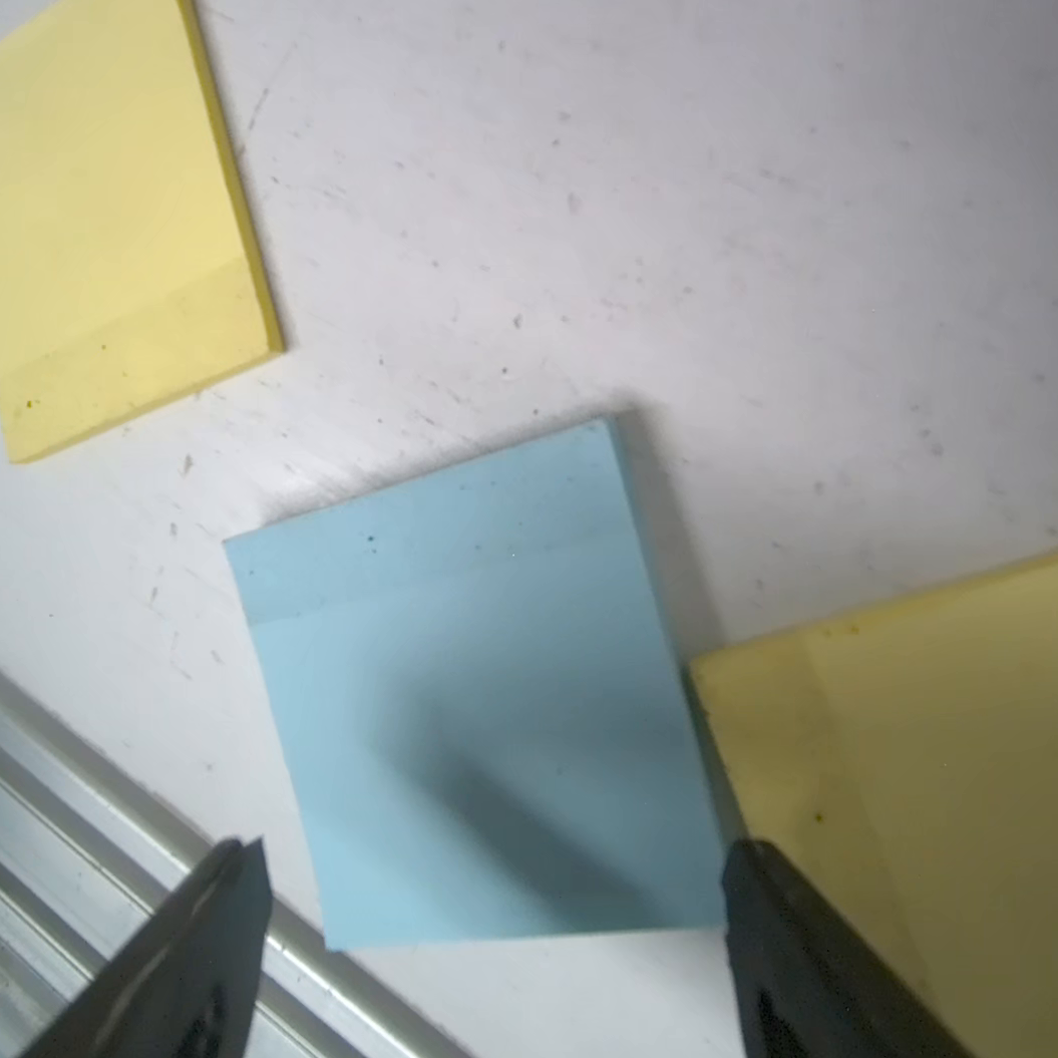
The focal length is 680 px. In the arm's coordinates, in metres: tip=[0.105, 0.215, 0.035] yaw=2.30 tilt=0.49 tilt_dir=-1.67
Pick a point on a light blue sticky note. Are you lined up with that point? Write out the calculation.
Light blue sticky note: pixel (471, 690)
Spot straight below the gripper: (526, 796)
Offset right in the image: about -0.010 m
Offset up in the image: about 0.016 m
Image right, in the arm's axes = (cos(yaw), sin(yaw)) = (cos(2.30), sin(2.30)) = (-0.666, 0.746)
Image up, in the arm's axes = (-sin(yaw), cos(yaw)) = (-0.746, -0.666)
Move = offset right * image right + offset up * image up = -0.010 * (-0.666, 0.746) + 0.016 * (-0.746, -0.666) = (-0.005, -0.018) m
Target = tip + move = (0.105, 0.215) + (-0.005, -0.018) = (0.100, 0.197) m
Length of the move = sqrt((-0.005)^2 + (-0.018)^2) = 0.019 m
Lined up (within 0.02 m)? 0.019 < 0.02, so yes
